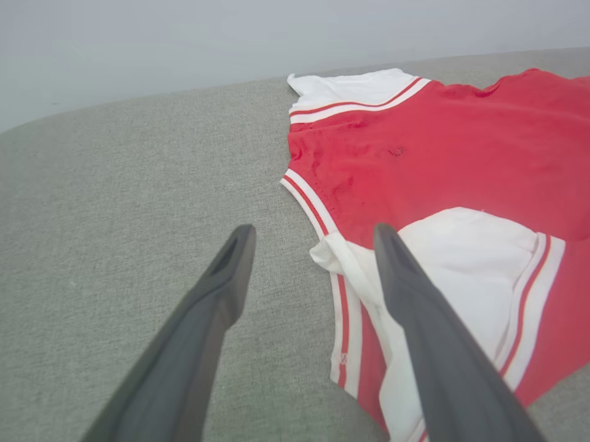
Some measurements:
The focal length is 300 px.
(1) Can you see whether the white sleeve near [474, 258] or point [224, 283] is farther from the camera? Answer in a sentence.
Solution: Between point [224, 283] and the white sleeve near [474, 258], the one that lies farther from the camera is the white sleeve near [474, 258].
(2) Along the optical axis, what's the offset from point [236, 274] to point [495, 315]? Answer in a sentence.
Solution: The depth of point [495, 315] exceeds that of point [236, 274] by 67 mm.
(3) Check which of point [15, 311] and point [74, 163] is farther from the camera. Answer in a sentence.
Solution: For point [15, 311] versus point [74, 163], the deeper object is point [74, 163].
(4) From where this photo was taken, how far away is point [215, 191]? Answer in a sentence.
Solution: Point [215, 191] is at a depth of 248 mm.
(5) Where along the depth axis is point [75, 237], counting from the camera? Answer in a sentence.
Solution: Seen from the camera, point [75, 237] lies at a depth of 236 mm.
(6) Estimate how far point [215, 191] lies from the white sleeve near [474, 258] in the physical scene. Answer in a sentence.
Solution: distance from the white sleeve near [474, 258] to point [215, 191] is roughly 194 mm
